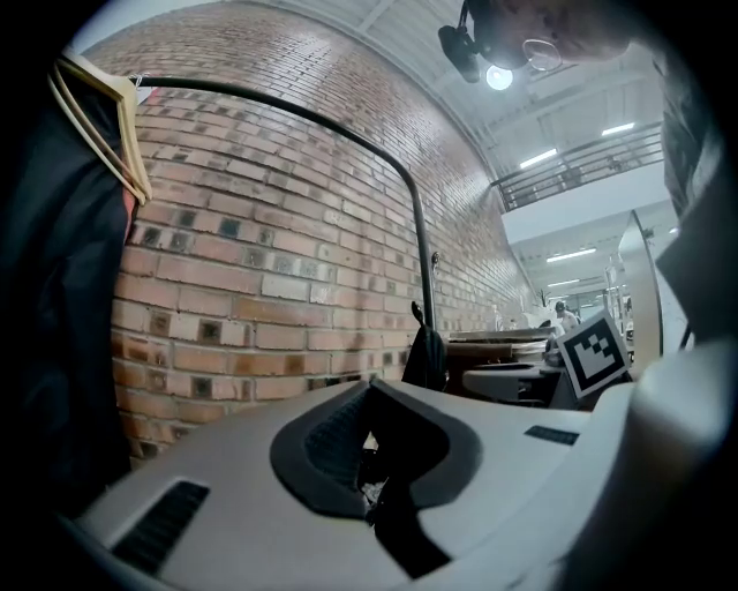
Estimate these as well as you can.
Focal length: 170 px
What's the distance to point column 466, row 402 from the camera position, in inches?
2.9

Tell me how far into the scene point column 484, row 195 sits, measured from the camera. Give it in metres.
2.186

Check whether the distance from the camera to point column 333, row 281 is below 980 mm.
Yes

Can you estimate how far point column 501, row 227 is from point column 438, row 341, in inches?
132.3

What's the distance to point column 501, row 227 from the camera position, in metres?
2.552

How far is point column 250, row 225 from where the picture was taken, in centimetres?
36.7

